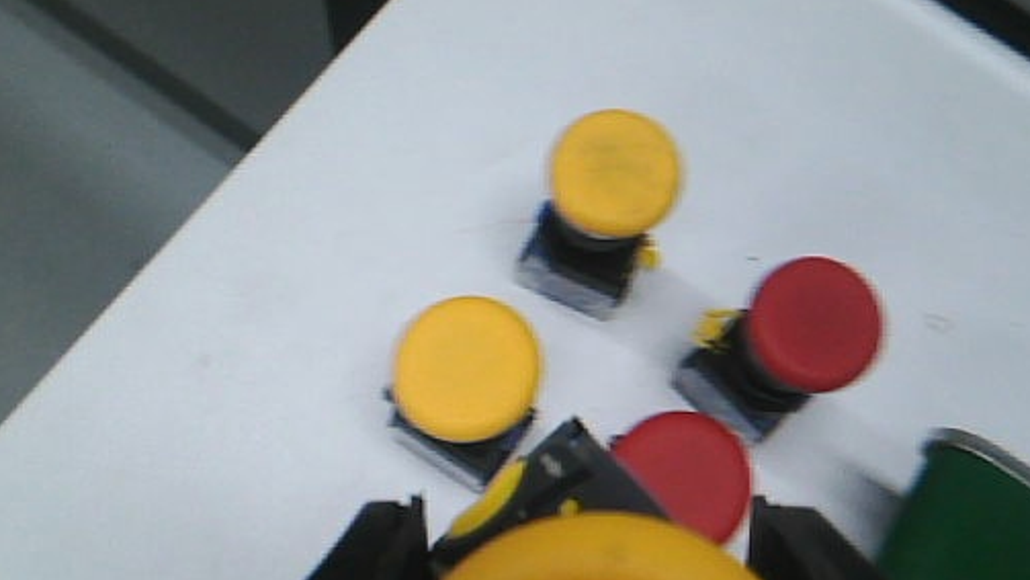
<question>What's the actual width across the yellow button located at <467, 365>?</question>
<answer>3.6 cm</answer>
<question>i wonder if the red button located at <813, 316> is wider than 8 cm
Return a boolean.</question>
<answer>False</answer>
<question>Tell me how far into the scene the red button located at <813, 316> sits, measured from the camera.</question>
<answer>26.8 cm</answer>
